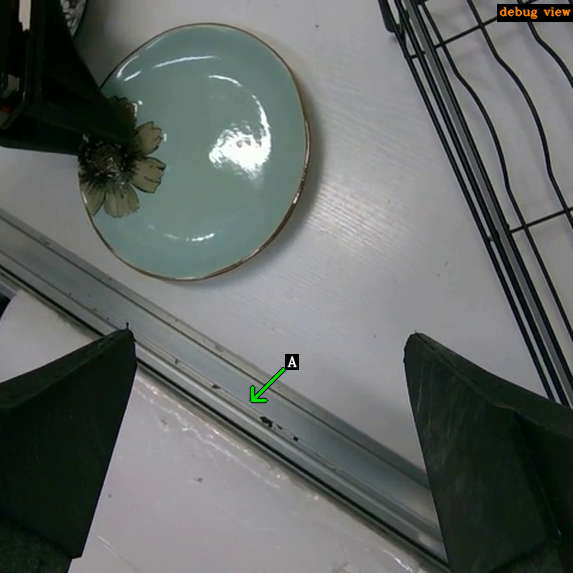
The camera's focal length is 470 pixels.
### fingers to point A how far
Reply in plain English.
The Euclidean distance from the gripper fingertips to point A is 23.3 centimeters.

